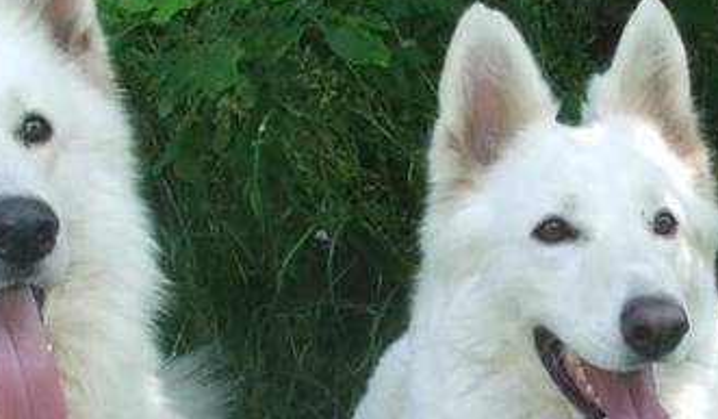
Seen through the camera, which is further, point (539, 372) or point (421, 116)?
point (421, 116)

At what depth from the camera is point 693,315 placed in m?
3.25

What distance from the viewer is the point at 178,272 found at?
4613 millimetres

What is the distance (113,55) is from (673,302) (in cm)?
202

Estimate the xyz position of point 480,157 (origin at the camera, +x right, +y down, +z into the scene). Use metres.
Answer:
(0.29, -0.12, 3.60)

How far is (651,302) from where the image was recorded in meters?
3.00

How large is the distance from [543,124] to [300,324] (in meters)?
1.41

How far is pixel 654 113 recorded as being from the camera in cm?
361

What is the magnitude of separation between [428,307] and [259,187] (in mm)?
1082

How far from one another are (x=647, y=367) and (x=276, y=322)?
1.71m

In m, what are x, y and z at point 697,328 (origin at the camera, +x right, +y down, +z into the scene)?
(0.72, 0.25, 3.26)

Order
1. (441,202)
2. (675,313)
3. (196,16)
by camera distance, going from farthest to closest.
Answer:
1. (196,16)
2. (441,202)
3. (675,313)

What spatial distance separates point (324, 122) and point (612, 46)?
4.08 ft

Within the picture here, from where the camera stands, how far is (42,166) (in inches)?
108

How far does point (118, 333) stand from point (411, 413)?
0.92 m

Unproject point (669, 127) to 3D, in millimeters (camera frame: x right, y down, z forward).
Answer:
(732, -196, 3604)

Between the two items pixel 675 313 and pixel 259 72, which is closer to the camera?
pixel 675 313

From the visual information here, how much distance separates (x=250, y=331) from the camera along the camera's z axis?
4.70 meters

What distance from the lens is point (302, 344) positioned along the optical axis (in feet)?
15.4

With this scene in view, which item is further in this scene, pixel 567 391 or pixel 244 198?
pixel 244 198

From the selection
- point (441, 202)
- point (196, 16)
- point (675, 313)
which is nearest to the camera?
point (675, 313)

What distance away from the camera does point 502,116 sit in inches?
141

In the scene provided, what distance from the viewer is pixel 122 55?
14.5 ft
